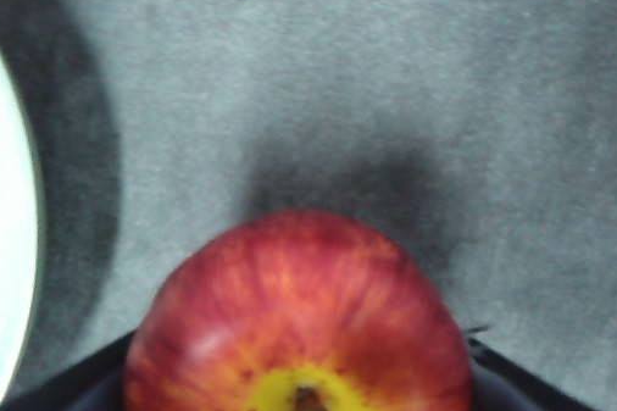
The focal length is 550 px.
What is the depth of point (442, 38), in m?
0.15
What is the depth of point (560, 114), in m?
0.15
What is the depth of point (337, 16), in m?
0.16
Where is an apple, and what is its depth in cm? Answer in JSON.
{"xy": [296, 357], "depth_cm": 9.1}
